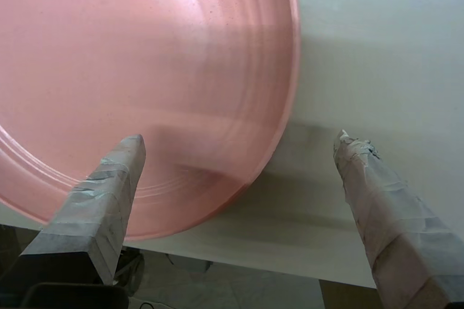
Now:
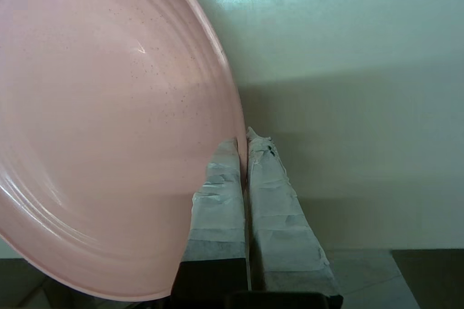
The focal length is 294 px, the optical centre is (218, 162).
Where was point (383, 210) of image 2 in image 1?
[324, 252]
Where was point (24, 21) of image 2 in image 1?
out of view
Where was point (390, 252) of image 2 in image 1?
[320, 284]
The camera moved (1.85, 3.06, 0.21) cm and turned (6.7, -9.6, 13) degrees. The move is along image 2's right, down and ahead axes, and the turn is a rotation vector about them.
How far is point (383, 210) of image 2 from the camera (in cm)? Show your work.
Match in image 1: (324, 252)
Lens distortion: small
Without the rotation = (324, 252) rotated by (-6.7, 9.6, -13) degrees = (414, 265)
Disparity in y = 265 − 210 = 55 px
Pixels from centre = 265 − 162 = 103 px
Depth = (focal length × move down − pixels from centre × move ahead) / disparity = (294 × 3.06 − 103 × 0.21) / 55 = (899.64 − 21.63) / 55 = 878.01 / 55 = 16.0 cm
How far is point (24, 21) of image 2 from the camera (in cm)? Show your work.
Match in image 1: out of view, so can't triangulate
Estimated depth ≈ 14.9 cm
